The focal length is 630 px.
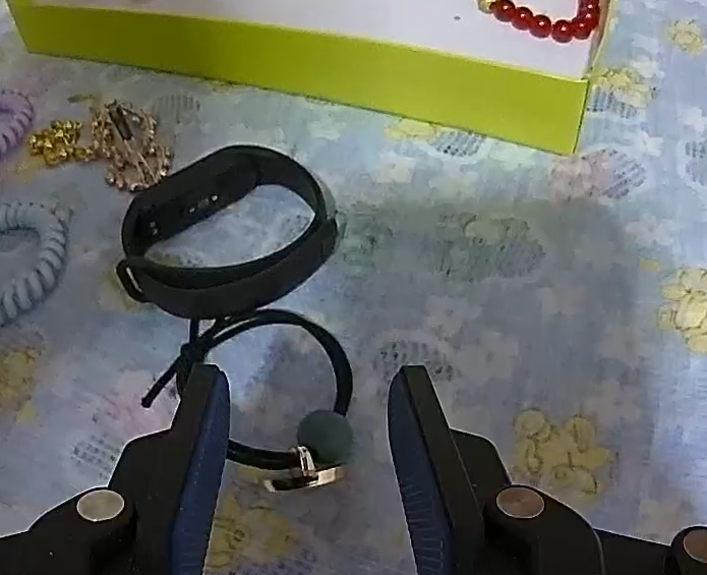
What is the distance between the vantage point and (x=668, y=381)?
0.155 m

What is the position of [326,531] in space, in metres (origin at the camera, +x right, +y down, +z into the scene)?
(-0.006, 0.059, 0.142)

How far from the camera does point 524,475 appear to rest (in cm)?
14.6

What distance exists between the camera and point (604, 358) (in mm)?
162

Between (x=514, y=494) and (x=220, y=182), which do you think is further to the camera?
(x=220, y=182)

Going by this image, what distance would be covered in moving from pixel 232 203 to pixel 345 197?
0.038m

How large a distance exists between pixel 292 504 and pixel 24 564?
0.089 metres

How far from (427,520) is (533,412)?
0.077m

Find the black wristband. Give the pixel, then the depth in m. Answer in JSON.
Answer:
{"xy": [227, 226], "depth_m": 0.199}

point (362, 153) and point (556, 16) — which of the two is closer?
point (362, 153)

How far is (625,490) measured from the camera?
0.461ft

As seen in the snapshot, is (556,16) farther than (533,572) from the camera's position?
Yes

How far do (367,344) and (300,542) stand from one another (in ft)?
0.187

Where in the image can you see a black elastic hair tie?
(308, 429)

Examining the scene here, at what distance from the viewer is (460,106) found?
207 mm

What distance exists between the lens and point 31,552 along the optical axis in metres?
0.066

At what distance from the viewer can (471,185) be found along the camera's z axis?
201 mm

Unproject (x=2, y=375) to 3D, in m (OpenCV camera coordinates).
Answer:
(-0.108, 0.029, 0.171)

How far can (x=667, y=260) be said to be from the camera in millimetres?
178
